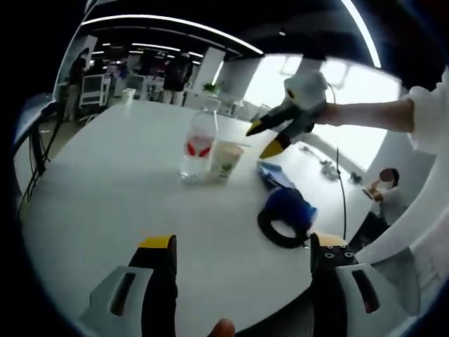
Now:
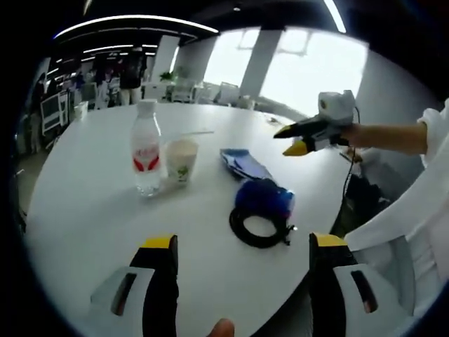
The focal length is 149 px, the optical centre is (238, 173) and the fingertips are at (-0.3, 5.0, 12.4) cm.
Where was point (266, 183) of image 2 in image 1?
[294, 194]
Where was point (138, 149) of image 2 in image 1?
[196, 135]
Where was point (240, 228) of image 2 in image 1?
[267, 226]
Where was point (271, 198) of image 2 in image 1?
[296, 207]
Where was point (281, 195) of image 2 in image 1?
[305, 207]
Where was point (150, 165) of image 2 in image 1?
[201, 152]
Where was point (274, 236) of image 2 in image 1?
[295, 240]
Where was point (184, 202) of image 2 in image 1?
[220, 194]
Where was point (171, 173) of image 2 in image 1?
[214, 167]
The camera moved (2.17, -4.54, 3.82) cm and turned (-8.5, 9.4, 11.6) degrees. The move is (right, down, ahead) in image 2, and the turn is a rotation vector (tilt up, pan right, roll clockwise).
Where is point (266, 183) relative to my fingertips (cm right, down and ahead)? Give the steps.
Same point in image 1: (294, 194)
Lens distortion: small
Corrected for the turn = (294, 194) rotated by (8.5, -9.4, -11.6) degrees = (268, 163)
Shift in y = 163 − 183 = -20 px
Pixels from centre = 163 − 173 = -10 px
Depth = (focal length × move down − pixels from centre × move ahead) ÷ shift = (149 × (-4.54) − (-10) × 3.82) ÷ (-20) = (-676.46 − (-38.2)) ÷ (-20) = -638.26 ÷ (-20) = 31.9 cm
Right of the camera ≈ 5.9 cm
Down from the camera ≈ 2.3 cm
From the fingertips = (right, down, depth) − fingertips = (5.9, 2.3, 31.9) − (-0.3, 5.0, 12.4) = (6.2, -2.7, 19.5) cm
Between the fingers? no
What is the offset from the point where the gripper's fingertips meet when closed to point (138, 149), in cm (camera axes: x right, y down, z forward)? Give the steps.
Same point in image 1: (196, 135)
Lens distortion: too large to triangulate
Depth by eye ≈ 19.2 cm
Right of the camera ≈ -15.7 cm
Down from the camera ≈ -3.7 cm
From the fingertips = (right, down, depth) − fingertips = (-15.7, -3.7, 19.2) − (-0.3, 5.0, 12.4) = (-15.4, -8.7, 6.8) cm
Between the fingers? no
